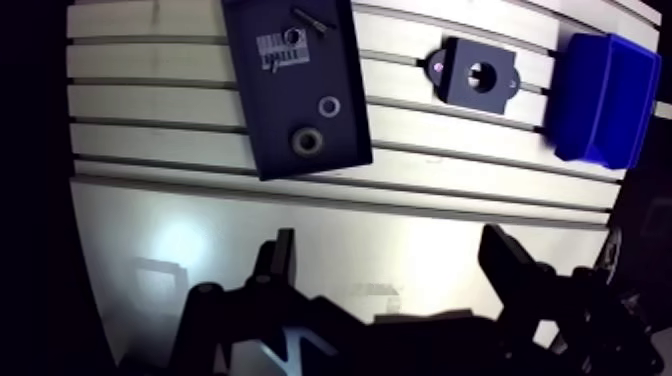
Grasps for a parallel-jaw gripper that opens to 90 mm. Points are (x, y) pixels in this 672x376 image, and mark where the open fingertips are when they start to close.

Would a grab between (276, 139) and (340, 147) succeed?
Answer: Yes

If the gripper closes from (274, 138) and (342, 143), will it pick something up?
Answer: Yes

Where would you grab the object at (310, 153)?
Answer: [[283, 143], [333, 139]]

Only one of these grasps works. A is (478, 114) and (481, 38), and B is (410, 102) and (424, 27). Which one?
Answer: A

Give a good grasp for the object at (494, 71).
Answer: [[460, 111], [474, 34]]

